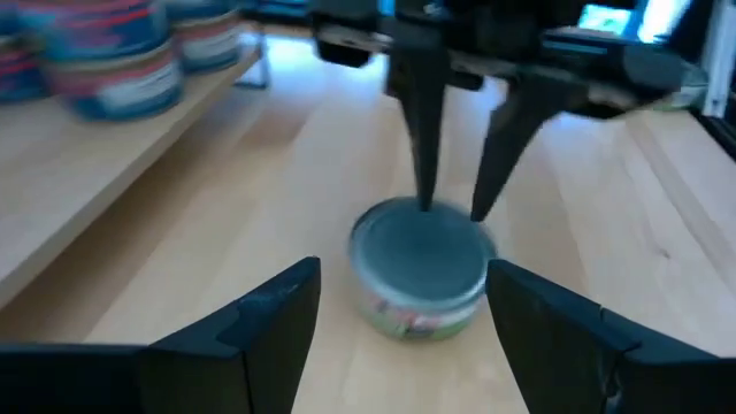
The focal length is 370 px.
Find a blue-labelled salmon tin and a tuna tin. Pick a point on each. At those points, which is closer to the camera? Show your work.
Blue-labelled salmon tin: at (85, 29), depth: about 20.8 cm
Tuna tin: at (127, 87), depth: about 23.3 cm
Comparison: 20.8 < 23.3
Closer to the camera: blue-labelled salmon tin
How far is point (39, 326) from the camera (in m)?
0.191
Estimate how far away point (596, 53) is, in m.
0.171
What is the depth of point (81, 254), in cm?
22.4
